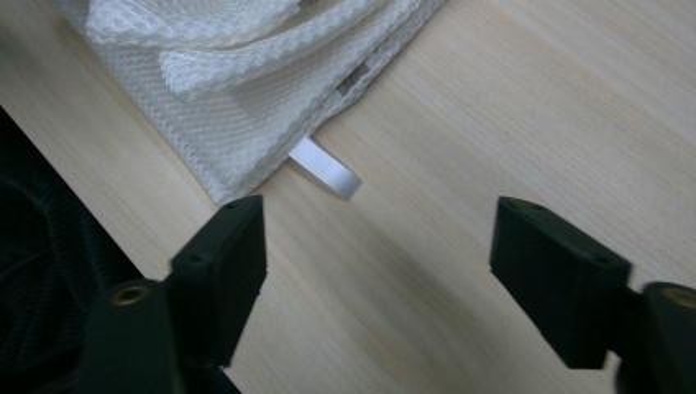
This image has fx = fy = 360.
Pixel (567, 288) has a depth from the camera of 7.1 centimeters.
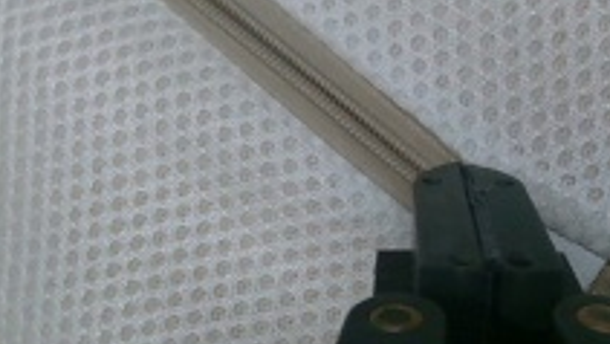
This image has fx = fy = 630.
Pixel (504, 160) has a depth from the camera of 9.4 centimeters.
